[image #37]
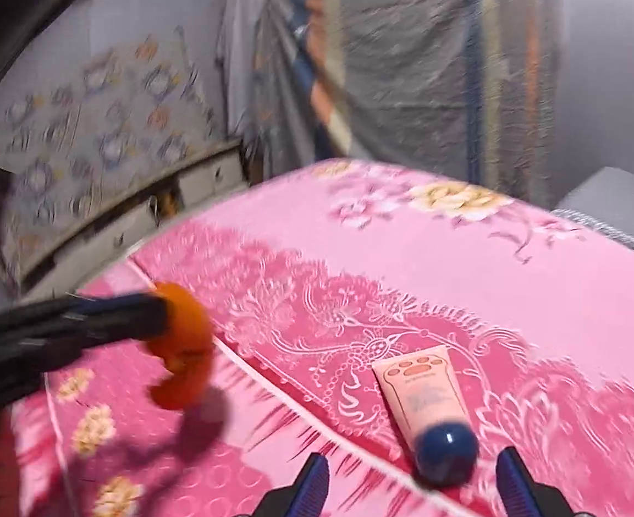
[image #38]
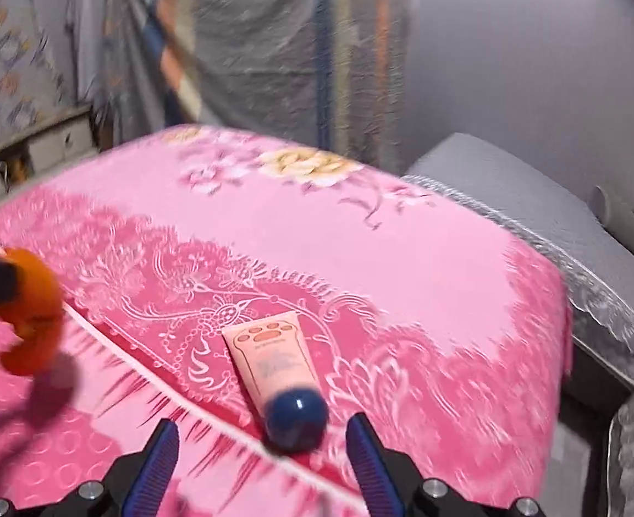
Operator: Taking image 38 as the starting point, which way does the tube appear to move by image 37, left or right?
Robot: right
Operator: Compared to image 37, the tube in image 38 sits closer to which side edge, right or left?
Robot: left
